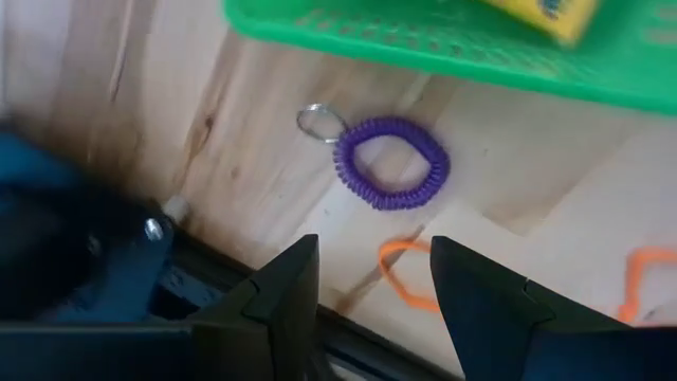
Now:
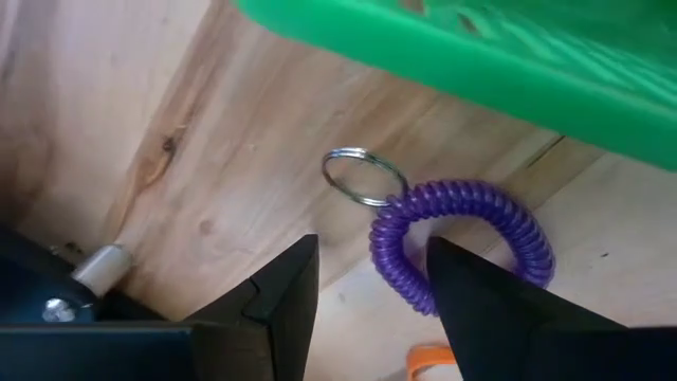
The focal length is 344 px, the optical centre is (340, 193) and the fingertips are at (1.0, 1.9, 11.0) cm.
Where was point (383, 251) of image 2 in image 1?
[343, 170]
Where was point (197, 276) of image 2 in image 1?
[232, 212]
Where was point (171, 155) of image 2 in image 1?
[210, 128]
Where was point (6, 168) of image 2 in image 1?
[114, 151]
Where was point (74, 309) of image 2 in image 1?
[163, 231]
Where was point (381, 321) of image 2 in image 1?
[356, 226]
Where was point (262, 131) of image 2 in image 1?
[261, 105]
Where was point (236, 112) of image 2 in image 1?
[246, 94]
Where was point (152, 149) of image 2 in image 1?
[200, 125]
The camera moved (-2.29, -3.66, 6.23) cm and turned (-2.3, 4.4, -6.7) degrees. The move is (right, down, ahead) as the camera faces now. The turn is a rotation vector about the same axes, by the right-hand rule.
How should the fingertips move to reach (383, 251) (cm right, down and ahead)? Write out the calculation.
Match in image 1: (343, 170)
Lens distortion: small
Without the rotation = (343, 170) rotated by (2.3, -4.4, 6.7) degrees = (320, 155)
Parallax in y = 155 - 251 = -96 px
Pixels from centre = 155 - 193 = -38 px
Depth = (focal length · move down - pixels from centre · move ahead) / parallax = (344 · (-3.66) - (-38) · 6.23) / (-96) = (-1259.04 - (-236.74)) / (-96) = -1022.3 / (-96) = 10.6 cm
Right of the camera = (x - centre x) · depth / focal length = (383 - 340) · 10.6 / 344 = 1.3 cm
Down from the camera = (y - centre y) · depth / focal length = (251 - 193) · 10.6 / 344 = 1.8 cm
From the fingertips = (right, down, depth) - fingertips = (1.3, 1.8, 10.6) - (1.0, 1.9, 11.0) = (0.3, -0.1, -0.4) cm
Between the fingers? yes
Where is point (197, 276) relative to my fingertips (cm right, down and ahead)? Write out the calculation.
Match in image 1: (232, 212)
Lens distortion: small
Without the rotation = (232, 212) rotated by (2.3, -4.4, 6.7) degrees = (202, 184)
Parallax in y = 184 - 276 = -92 px
Pixels from centre = 184 - 193 = -9 px
Depth = (focal length · move down - pixels from centre · move ahead) / parallax = (344 · (-3.66) - (-9) · 6.23) / (-92) = (-1259.04 - (-56.07)) / (-92) = -1202.97 / (-92) = 13.1 cm
Right of the camera = (x - centre x) · depth / focal length = (197 - 340) · 13.1 / 344 = -5.4 cm
Down from the camera = (y - centre y) · depth / focal length = (276 - 193) · 13.1 / 344 = 3.2 cm
From the fingertips = (right, down, depth) - fingertips = (-5.4, 3.2, 13.1) - (1.0, 1.9, 11.0) = (-6.4, 1.3, 2.1) cm
Between the fingers? no
